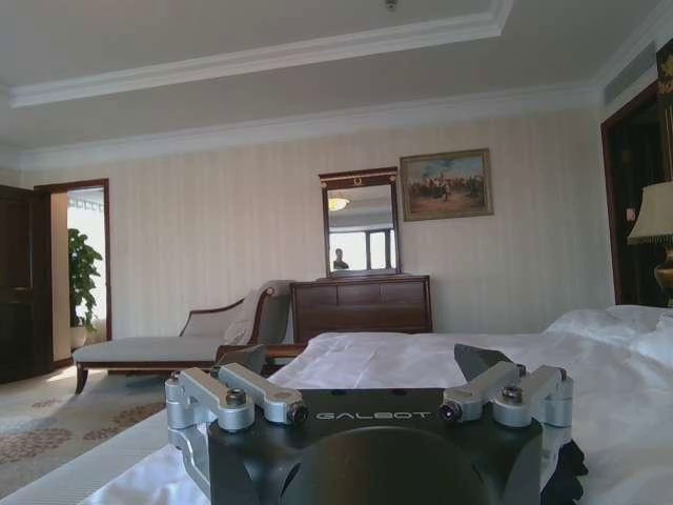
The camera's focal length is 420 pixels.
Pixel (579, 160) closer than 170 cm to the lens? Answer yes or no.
No.
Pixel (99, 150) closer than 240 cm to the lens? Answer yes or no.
No.
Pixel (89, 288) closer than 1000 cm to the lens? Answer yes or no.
Yes.
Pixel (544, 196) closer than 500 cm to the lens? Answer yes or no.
Yes.
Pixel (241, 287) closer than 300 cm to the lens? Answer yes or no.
No.
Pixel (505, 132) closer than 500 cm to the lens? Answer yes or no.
Yes.
